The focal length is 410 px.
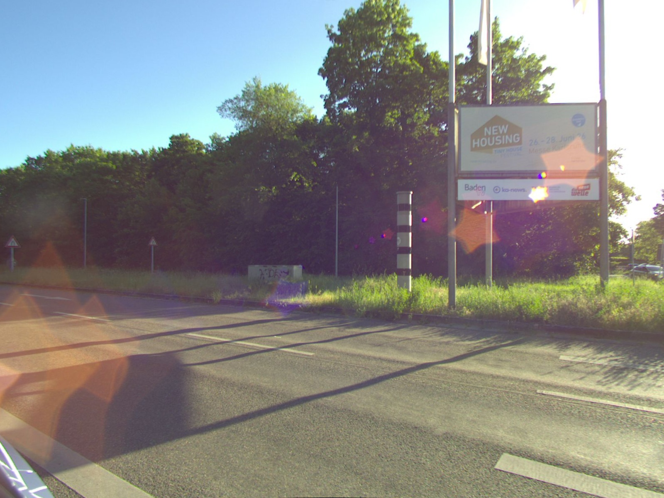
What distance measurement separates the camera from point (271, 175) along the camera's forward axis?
35.6m

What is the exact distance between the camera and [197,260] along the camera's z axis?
44.0 metres

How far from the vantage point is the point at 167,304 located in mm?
13119

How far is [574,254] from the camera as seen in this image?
2639 centimetres

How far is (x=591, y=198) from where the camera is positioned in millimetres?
8894

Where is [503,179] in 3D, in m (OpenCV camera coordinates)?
(3.90, -1.54, 9.40)

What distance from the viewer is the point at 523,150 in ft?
29.7

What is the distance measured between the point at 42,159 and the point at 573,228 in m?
79.4

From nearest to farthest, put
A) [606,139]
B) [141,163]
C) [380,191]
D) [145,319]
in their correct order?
[606,139], [145,319], [380,191], [141,163]

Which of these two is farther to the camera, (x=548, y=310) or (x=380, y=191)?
(x=380, y=191)

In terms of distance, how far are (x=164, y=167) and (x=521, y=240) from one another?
4317cm

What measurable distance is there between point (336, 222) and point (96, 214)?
3225 centimetres

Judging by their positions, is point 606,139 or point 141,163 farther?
point 141,163

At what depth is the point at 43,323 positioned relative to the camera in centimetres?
966

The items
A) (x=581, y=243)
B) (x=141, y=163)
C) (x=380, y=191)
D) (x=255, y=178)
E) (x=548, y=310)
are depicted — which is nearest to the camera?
(x=548, y=310)

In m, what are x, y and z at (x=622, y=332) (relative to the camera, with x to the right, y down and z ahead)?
(4.75, 1.33, 6.77)

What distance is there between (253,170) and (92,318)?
26501 mm

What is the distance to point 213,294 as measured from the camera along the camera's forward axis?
1380cm

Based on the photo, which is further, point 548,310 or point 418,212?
point 418,212

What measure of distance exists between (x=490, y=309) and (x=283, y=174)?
28008mm

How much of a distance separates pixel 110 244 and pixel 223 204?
29.8m

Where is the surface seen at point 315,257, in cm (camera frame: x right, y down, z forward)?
(-129, 61, 3153)

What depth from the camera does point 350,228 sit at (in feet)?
103
